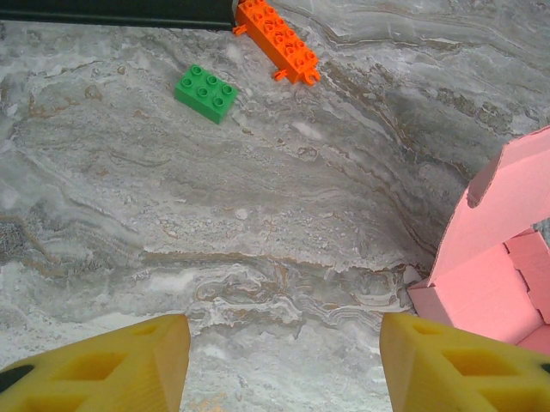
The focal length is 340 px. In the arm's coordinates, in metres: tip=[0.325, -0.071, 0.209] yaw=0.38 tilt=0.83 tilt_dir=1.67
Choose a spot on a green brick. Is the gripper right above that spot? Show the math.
Green brick: at (199, 89)
Going straight down, the gripper lands at: (213, 328)
Gap right in the picture ≈ -0.029 m
Gap up in the picture ≈ 0.201 m
Picture right, in the arm's axes = (cos(yaw), sin(yaw)) = (cos(0.38), sin(0.38)) = (0.929, 0.371)
Picture up, in the arm's axes = (-sin(yaw), cos(yaw)) = (-0.371, 0.929)
Move = gap right × picture right + gap up × picture up = -0.029 × (0.929, 0.371) + 0.201 × (-0.371, 0.929) = (-0.102, 0.176) m
Target = tip + move = (0.325, -0.071) + (-0.102, 0.176) = (0.223, 0.105) m
Distance to move = √((-0.102)² + 0.176²) = 0.203 m
Lined up (within 0.02 m)? 0.203 ≥ 0.02, so no
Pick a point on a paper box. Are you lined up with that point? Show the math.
Paper box: at (485, 287)
Going straight down, the gripper lands at: (213, 328)
Gap right in the picture ≈ 0.285 m
Gap up in the picture ≈ 0.039 m
Picture right, in the arm's axes = (cos(yaw), sin(yaw)) = (cos(0.38), sin(0.38)) = (0.929, 0.371)
Picture up, in the arm's axes = (-sin(yaw), cos(yaw)) = (-0.371, 0.929)
Move = gap right × picture right + gap up × picture up = 0.285 × (0.929, 0.371) + 0.039 × (-0.371, 0.929) = (0.250, 0.142) m
Target = tip + move = (0.325, -0.071) + (0.250, 0.142) = (0.575, 0.071) m
Distance to move = √(0.250² + 0.142²) = 0.288 m
Lined up (within 0.02 m)? 0.288 ≥ 0.02, so no
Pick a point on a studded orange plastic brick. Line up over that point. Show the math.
Studded orange plastic brick: at (259, 21)
Going straight down, the gripper lands at: (213, 328)
Gap right in the picture ≈ 0.024 m
Gap up in the picture ≈ 0.296 m
Picture right, in the arm's axes = (cos(yaw), sin(yaw)) = (cos(0.38), sin(0.38)) = (0.929, 0.371)
Picture up, in the arm's axes = (-sin(yaw), cos(yaw)) = (-0.371, 0.929)
Move = gap right × picture right + gap up × picture up = 0.024 × (0.929, 0.371) + 0.296 × (-0.371, 0.929) = (-0.088, 0.284) m
Target = tip + move = (0.325, -0.071) + (-0.088, 0.284) = (0.237, 0.213) m
Distance to move = √((-0.088)² + 0.284²) = 0.297 m
Lined up already (within 0.02 m)? 0.297 ≥ 0.02, so no
